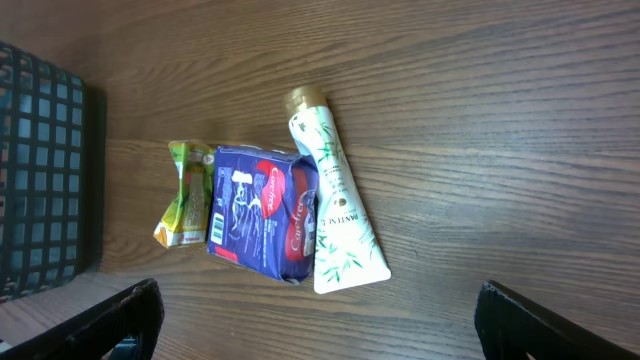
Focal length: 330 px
Relative to the barcode, is the camera's pointing error a leftward one?
A) yes
B) no
B
Suppose a hand presses on the camera-view left side of the barcode and shoves it sideways; will the barcode go toward the gripper or away from the gripper?
A) away from the gripper
B) toward the gripper
B
To give the white tube more sideways clearance from the green packet at 181,229, which way should the white tube be slid in the image, left or right?
A) right
B) left
A
If a text caption were centered exactly between the white tube and the green packet at 181,229, on which side of the caption would the white tube be: right or left?
A) right
B) left
A
